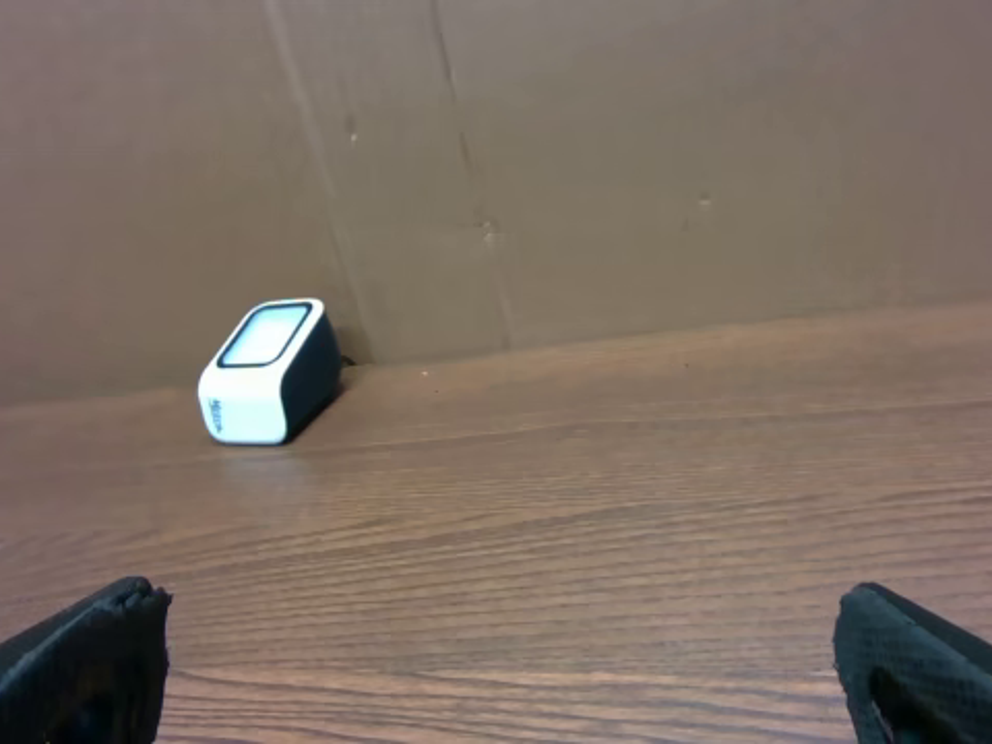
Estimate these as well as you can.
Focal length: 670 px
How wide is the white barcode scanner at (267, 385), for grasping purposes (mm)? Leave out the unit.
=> 114
